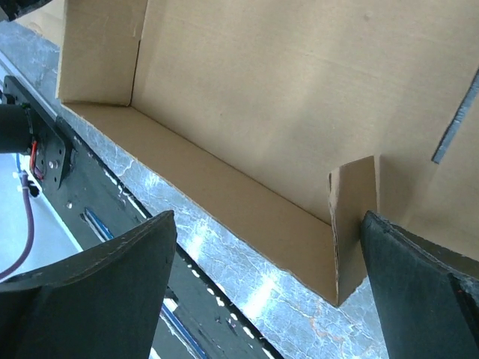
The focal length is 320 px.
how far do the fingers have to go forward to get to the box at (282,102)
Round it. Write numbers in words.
Four inches.
